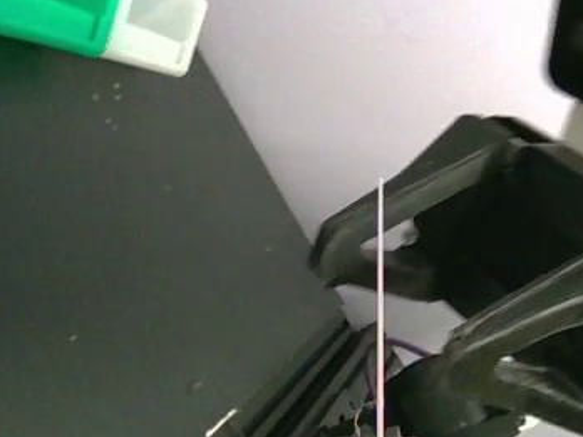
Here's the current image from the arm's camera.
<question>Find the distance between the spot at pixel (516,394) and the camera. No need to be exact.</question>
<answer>Around 16 cm.</answer>
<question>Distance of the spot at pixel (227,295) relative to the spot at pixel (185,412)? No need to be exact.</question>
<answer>Around 13 cm.</answer>
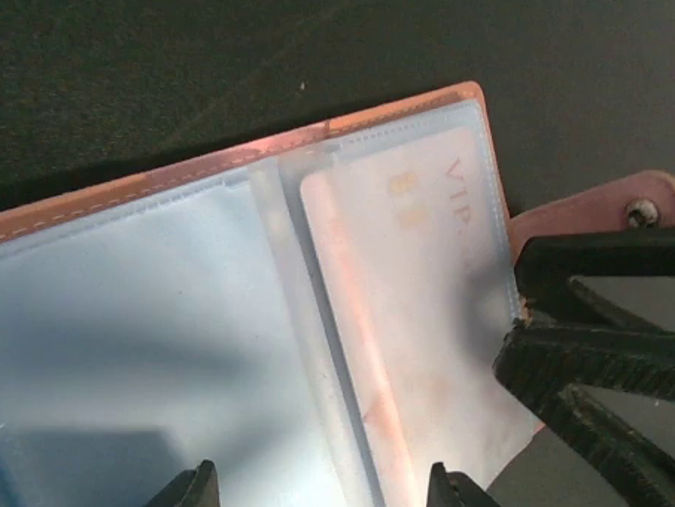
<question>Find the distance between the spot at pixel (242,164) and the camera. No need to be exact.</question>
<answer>Around 11 cm.</answer>
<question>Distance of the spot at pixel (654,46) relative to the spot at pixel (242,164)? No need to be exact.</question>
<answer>Around 21 cm.</answer>
